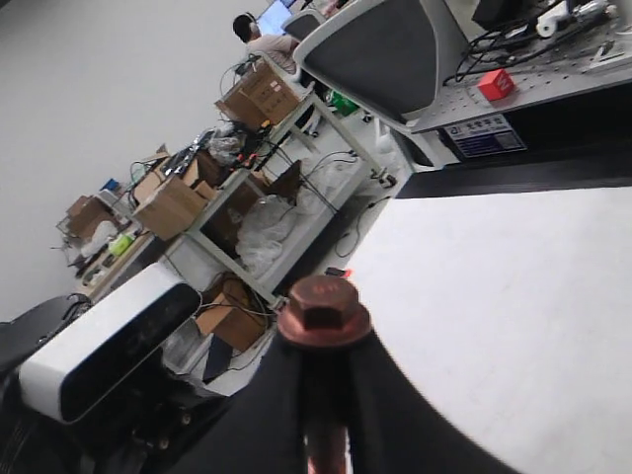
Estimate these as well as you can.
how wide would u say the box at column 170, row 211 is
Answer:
About 0.8 ft, judging by the image.
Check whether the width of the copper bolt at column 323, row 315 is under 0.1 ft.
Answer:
yes
